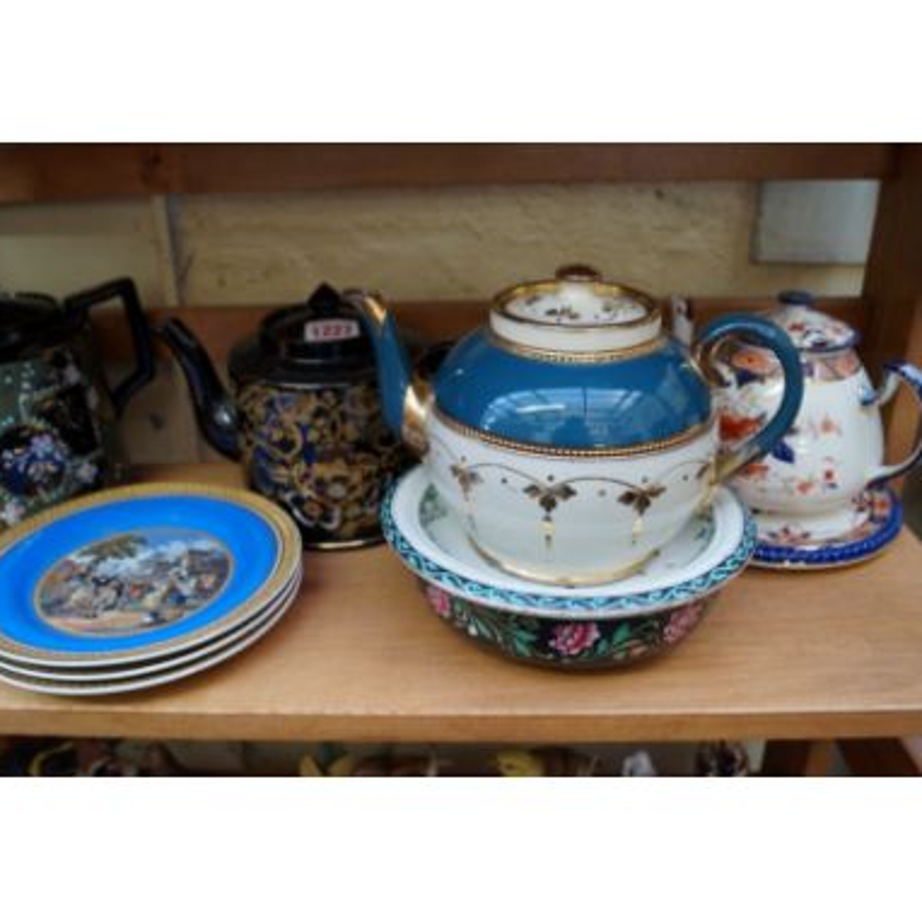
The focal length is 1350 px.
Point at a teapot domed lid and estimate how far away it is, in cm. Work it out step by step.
Pixel: (575, 314)
Opposite edges: (491, 314), (660, 314)
Size in the image = 660 − 491 = 169 px
Real size ≈ 10.2 cm
Distance from the camera = focal length × real size / size in the image = 1350 × 10.2 / 169 = 81.5 cm
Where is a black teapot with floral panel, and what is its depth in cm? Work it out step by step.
Pixel: (300, 416)
Opposite edges: (254, 334), (372, 541)
Size in the image = √((372 − 254)² + (541 − 334)²) = 238 px
Real size ≈ 16.3 cm
Distance from the camera = focal length × real size / size in the image = 1350 × 16.3 / 238 = 92.5 cm
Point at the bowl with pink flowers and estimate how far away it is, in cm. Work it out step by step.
Pixel: (565, 609)
Opposite edges: (406, 565), (715, 594)
Size in the image = √((715 − 406)² + (594 − 565)²) = 310 px
Real size ≈ 18.5 cm
Distance from the camera = focal length × real size / size in the image = 1350 × 18.5 / 310 = 80.6 cm
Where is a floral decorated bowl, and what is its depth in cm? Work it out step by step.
Pixel: (568, 631)
Opposite edges: (430, 607), (686, 635)
Size in the image = √((686 − 430)² + (635 − 607)²) = 258 px
Real size ≈ 15.4 cm
Distance from the camera = focal length × real size / size in the image = 1350 × 15.4 / 258 = 80.6 cm
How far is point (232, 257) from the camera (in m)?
1.074
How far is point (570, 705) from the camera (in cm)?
80.1
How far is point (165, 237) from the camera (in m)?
1.058
